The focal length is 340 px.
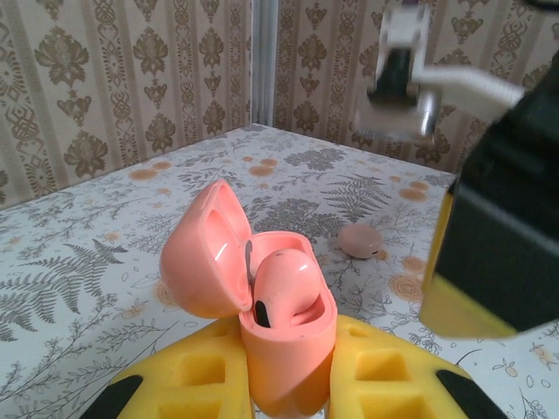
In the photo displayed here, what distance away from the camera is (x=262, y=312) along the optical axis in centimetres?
7.0

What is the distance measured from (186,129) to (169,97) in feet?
0.246

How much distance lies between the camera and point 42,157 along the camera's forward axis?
0.464 m

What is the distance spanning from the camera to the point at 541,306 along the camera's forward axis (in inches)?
4.72

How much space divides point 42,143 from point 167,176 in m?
0.168

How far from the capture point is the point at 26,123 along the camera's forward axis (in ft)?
1.433

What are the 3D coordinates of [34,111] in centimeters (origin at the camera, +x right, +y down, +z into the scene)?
(-32.3, -12.9, 43.9)

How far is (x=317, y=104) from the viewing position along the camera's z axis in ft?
2.496

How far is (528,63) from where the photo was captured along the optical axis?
1.738ft

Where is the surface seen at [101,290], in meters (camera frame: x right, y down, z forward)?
(-0.164, 0.073, 0.306)

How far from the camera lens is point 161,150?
0.634 metres

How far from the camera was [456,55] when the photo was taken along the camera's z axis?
0.577 meters

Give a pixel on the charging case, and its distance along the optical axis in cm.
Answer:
[288,349], 6.5 cm

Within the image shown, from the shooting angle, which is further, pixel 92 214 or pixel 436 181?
pixel 436 181

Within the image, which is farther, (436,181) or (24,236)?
(436,181)

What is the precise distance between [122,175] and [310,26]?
0.482 metres

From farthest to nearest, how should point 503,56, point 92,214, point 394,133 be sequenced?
point 503,56, point 92,214, point 394,133

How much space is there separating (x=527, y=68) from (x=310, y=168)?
0.376 m
